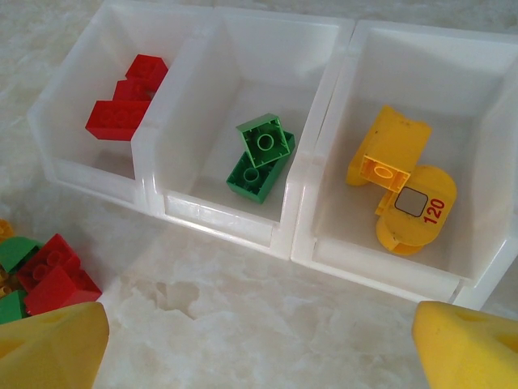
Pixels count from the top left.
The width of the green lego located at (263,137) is 32 millimetres.
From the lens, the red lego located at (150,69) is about 335 millimetres away.
